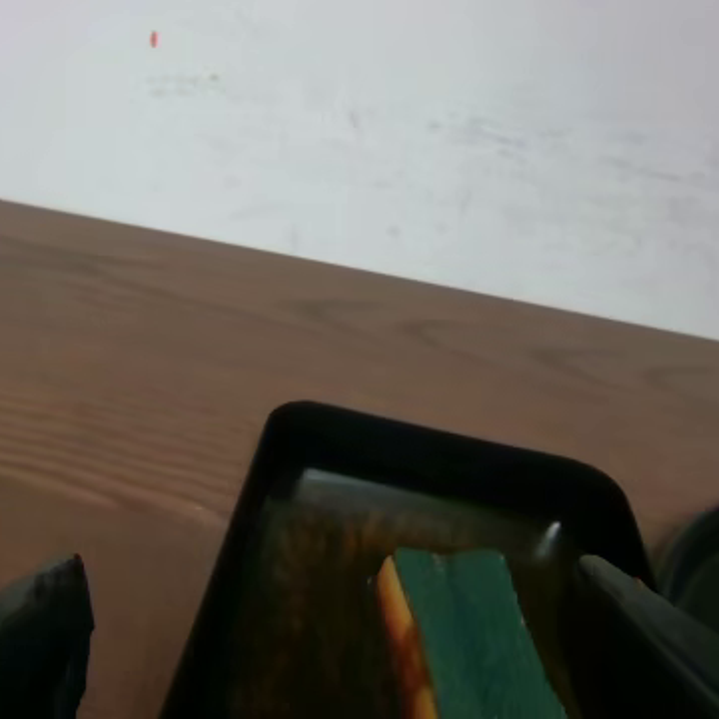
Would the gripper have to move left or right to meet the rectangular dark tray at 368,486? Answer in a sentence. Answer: Aligning the TCP with the rectangular dark tray requires a shift to the right.
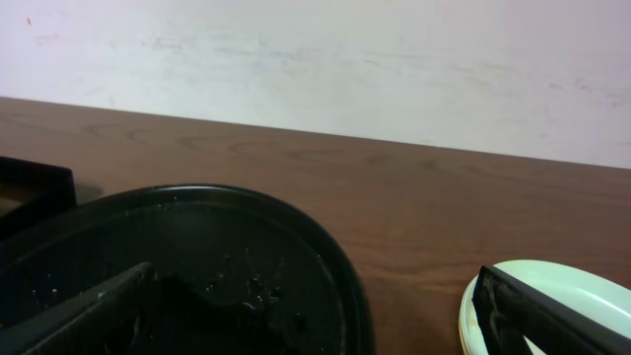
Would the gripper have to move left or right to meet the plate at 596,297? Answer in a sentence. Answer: Aligning the TCP with the plate at 596,297 requires a shift to the right.
